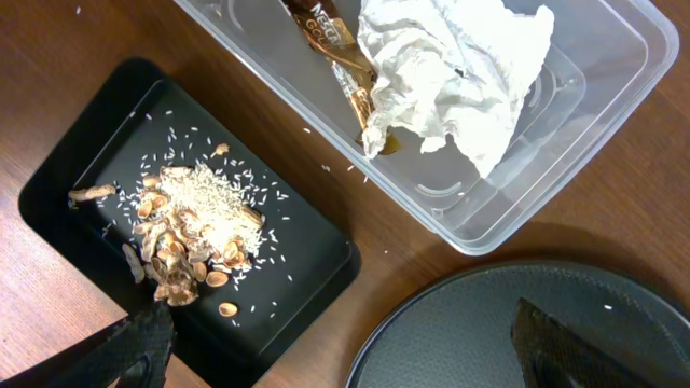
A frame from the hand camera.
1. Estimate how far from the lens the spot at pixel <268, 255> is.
Its depth is about 0.338 m.
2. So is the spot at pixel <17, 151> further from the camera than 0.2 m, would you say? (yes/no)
Yes.
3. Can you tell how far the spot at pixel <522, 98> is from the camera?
Estimated at 0.300 m.
